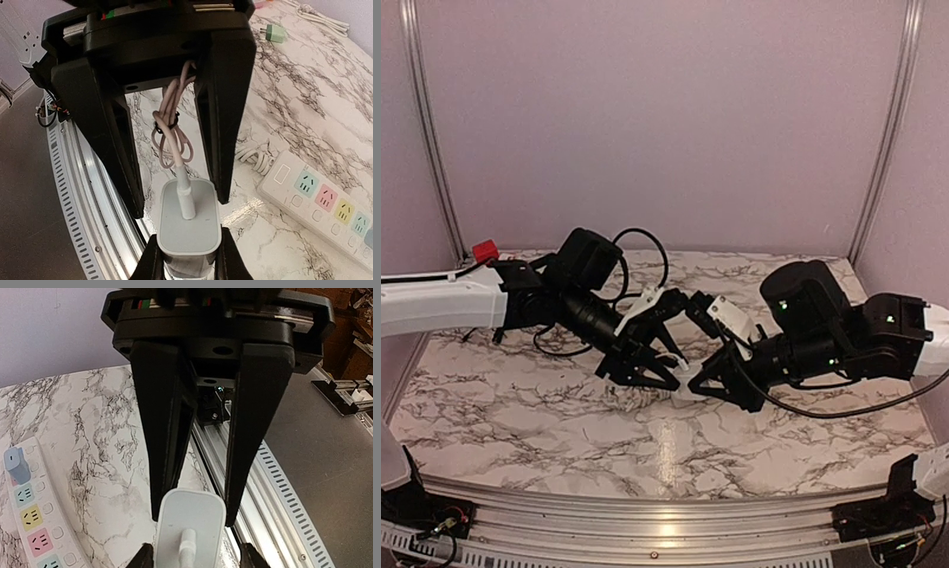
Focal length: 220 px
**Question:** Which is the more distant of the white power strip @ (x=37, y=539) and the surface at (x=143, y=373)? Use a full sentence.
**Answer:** Between the white power strip @ (x=37, y=539) and the surface at (x=143, y=373), the one lying at greater depth is the white power strip @ (x=37, y=539).

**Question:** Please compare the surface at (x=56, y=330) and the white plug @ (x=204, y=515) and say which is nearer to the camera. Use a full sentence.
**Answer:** Between the surface at (x=56, y=330) and the white plug @ (x=204, y=515), the one that comes first in depth is the white plug @ (x=204, y=515).

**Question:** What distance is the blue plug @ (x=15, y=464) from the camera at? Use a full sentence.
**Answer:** In this image, the depth of the blue plug @ (x=15, y=464) is roughly 263 millimetres.

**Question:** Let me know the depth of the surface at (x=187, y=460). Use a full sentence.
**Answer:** The z-distance from the camera to the surface at (x=187, y=460) is 389 millimetres.

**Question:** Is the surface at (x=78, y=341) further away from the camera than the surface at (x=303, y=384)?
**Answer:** no

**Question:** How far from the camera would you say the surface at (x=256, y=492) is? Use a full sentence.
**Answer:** The scene depth at the surface at (x=256, y=492) is 353 millimetres.

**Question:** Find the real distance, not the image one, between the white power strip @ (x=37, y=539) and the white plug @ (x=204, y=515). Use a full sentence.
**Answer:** The real-world distance between the white power strip @ (x=37, y=539) and the white plug @ (x=204, y=515) is approximately 281 millimetres.

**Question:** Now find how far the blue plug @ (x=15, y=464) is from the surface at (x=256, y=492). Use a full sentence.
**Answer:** Measured in 3D, the distance from the surface at (x=256, y=492) to the blue plug @ (x=15, y=464) is 384 millimetres.

